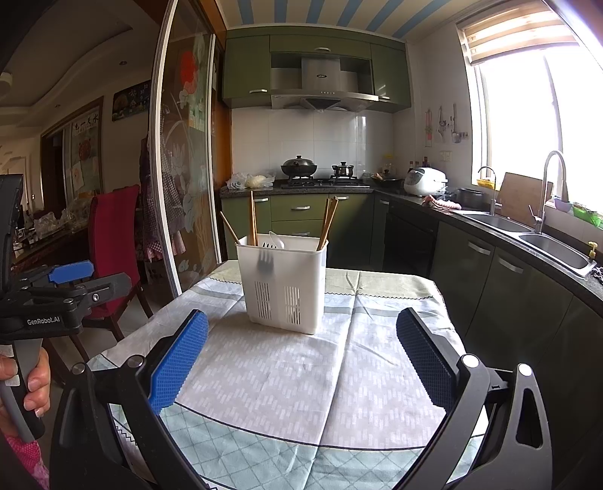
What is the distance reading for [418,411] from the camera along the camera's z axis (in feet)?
0.71

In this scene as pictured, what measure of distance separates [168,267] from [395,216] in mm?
1399

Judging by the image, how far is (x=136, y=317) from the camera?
147.3 cm

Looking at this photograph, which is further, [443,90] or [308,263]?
[443,90]

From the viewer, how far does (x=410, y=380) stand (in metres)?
0.27

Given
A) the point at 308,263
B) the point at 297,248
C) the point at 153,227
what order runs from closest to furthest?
the point at 308,263, the point at 297,248, the point at 153,227

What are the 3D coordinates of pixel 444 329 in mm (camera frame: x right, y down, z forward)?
(273, 151, 356)

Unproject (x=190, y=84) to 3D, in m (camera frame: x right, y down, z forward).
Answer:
(-0.628, -0.944, 0.982)

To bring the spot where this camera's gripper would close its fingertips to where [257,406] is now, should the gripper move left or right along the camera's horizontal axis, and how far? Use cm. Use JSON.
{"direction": "left", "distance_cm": 5.6}

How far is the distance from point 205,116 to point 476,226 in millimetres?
1732

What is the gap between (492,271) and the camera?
26.33 inches

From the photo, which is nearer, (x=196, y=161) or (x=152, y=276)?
(x=196, y=161)

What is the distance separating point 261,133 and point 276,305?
7.019ft

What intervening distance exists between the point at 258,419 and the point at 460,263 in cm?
102.5

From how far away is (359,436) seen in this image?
0.20m

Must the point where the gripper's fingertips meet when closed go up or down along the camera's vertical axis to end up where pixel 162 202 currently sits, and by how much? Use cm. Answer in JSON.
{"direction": "up", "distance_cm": 23.0}

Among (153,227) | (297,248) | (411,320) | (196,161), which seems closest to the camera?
(411,320)

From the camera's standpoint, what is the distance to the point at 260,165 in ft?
7.22

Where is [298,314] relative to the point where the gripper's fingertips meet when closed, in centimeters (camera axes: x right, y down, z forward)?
(-0.3, 7.1, 24.3)

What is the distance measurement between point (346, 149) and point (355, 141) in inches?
5.22

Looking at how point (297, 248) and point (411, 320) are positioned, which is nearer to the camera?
point (411, 320)

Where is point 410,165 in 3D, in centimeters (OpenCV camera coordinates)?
(101.6, -76.2, 185.1)

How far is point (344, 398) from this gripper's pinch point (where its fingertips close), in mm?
212

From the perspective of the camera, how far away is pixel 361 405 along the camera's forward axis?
0.24 meters

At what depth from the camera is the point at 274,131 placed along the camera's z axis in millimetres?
2097

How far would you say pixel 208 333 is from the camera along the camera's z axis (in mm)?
384

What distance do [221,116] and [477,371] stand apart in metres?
2.28
